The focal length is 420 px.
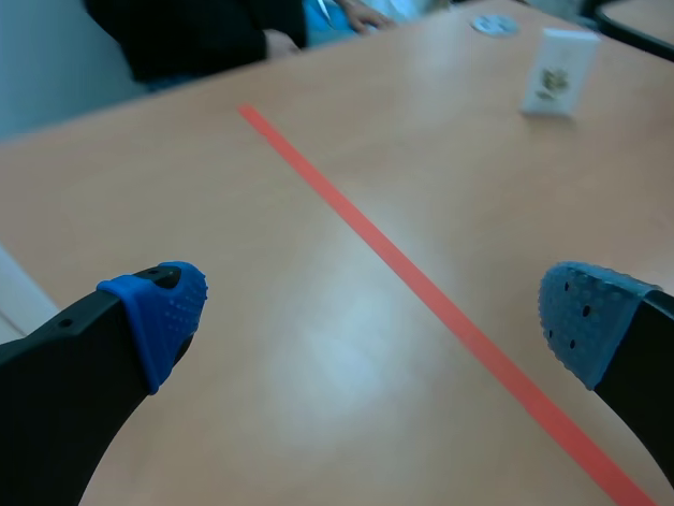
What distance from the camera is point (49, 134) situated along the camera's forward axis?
1.537ft

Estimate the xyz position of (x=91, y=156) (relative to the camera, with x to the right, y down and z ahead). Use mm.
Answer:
(-258, -102, 444)

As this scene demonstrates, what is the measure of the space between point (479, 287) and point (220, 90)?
393mm

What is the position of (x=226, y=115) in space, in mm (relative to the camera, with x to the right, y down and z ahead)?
(-129, -161, 496)

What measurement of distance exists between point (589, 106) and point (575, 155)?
109 millimetres

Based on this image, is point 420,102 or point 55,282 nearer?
point 55,282

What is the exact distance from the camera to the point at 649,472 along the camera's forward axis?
0.264 metres

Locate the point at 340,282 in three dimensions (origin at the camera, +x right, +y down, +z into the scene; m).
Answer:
(0.003, 0.024, 0.353)

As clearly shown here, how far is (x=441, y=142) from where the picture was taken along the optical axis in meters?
0.479

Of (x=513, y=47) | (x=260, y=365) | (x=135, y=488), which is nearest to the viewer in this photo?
(x=135, y=488)

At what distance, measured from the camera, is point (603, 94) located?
0.549 metres

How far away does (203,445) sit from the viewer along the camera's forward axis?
0.888 ft

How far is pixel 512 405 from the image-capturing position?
0.290m

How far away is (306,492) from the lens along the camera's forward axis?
0.836ft

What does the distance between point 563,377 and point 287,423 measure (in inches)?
7.96

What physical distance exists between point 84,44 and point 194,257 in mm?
626

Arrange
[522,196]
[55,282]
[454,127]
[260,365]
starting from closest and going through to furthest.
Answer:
[260,365]
[55,282]
[522,196]
[454,127]

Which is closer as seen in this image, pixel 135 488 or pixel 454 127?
pixel 135 488

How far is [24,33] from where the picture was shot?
0.691m

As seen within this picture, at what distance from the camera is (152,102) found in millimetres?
509

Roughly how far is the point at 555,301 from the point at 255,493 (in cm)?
22.9

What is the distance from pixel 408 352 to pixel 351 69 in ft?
1.369

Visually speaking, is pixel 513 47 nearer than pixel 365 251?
No
